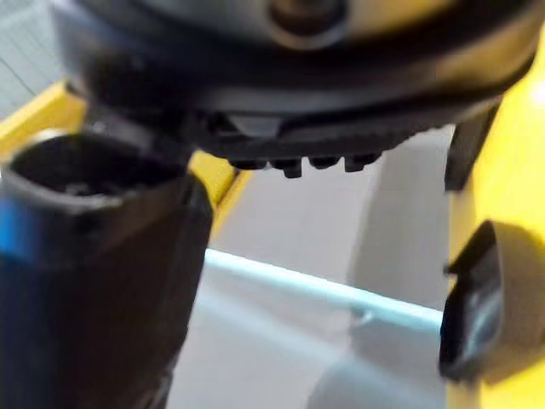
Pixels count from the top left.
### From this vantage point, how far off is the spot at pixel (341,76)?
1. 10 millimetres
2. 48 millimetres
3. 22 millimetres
2

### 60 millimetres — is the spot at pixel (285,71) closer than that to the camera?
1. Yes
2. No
1

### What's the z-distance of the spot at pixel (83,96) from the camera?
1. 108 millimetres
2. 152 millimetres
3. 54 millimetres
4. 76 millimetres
3

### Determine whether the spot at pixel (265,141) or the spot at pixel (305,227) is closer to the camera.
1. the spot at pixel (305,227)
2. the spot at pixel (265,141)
2

